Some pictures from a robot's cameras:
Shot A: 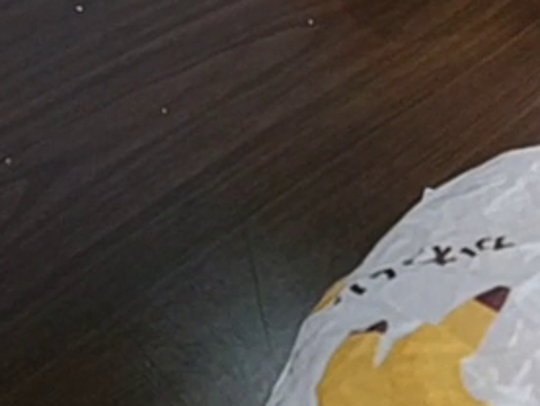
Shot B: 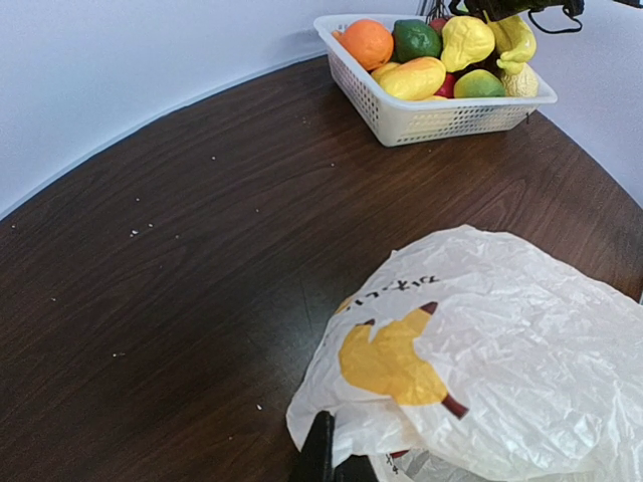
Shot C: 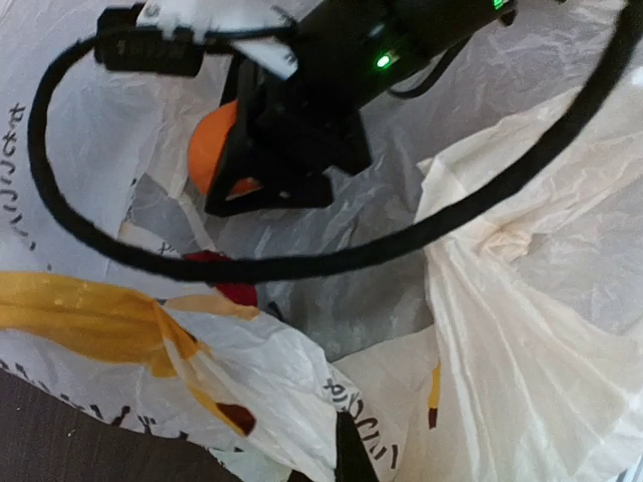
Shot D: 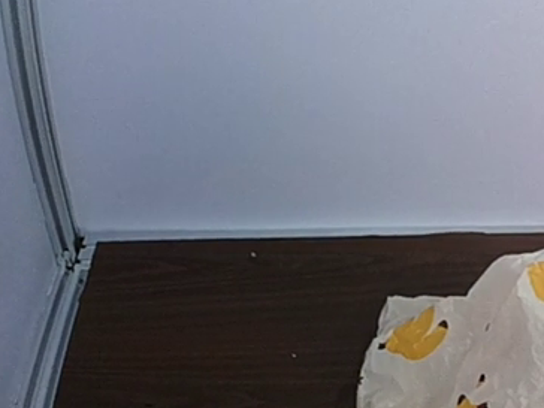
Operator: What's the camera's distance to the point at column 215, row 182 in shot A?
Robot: ~35.5cm
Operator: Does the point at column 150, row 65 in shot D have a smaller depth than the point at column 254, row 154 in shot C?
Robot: No
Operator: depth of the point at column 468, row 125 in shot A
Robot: ~38.5cm
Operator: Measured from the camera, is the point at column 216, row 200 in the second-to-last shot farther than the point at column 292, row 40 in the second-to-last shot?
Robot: Yes
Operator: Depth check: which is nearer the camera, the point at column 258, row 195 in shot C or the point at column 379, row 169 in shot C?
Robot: The point at column 258, row 195 in shot C
